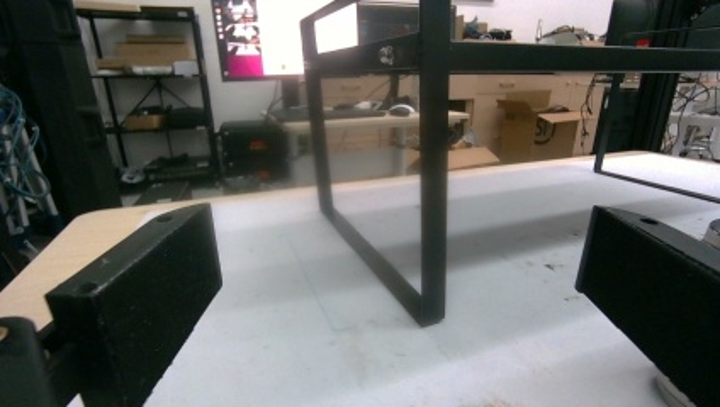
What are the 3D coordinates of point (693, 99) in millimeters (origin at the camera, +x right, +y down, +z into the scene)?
(1929, -611, 2123)

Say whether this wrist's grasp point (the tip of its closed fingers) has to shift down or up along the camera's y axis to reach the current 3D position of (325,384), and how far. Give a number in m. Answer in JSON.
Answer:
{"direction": "down", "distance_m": 0.077}

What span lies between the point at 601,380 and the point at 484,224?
18.7 centimetres

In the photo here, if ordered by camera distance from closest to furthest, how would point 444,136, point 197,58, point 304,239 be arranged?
point 444,136
point 304,239
point 197,58

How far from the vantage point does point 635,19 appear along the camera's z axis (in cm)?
186.2

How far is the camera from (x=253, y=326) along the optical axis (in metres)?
0.213

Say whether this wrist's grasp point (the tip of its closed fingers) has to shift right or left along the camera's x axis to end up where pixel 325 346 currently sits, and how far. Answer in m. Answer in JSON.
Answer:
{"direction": "left", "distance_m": 0.029}

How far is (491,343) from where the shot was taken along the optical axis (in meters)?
0.197

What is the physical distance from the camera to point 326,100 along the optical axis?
32.9cm

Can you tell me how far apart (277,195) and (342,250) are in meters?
0.162

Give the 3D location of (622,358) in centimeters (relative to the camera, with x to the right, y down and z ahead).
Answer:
(13.3, 7.8, 18.5)

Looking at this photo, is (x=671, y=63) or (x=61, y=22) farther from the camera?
(x=61, y=22)

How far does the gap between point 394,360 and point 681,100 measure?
2932mm

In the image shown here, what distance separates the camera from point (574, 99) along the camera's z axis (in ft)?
9.919

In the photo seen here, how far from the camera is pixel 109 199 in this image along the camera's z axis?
6.506 feet

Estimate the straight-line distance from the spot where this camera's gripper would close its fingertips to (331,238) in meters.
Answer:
0.211

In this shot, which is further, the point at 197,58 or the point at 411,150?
the point at 197,58

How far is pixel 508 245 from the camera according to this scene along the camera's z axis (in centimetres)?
30.7

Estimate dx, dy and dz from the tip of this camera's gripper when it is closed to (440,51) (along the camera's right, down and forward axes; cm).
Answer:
(2.5, -7.3, 4.5)

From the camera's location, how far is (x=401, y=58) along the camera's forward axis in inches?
6.73

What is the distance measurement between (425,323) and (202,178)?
2.879 meters

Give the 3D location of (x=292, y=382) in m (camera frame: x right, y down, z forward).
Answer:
(-0.032, 0.085, 0.174)

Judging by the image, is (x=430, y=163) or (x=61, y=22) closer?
(x=430, y=163)

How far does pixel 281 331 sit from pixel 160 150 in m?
3.167

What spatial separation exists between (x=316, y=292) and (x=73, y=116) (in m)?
2.092

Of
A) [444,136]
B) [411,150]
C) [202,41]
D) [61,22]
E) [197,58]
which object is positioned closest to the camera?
[444,136]

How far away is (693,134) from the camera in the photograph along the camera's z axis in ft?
8.954
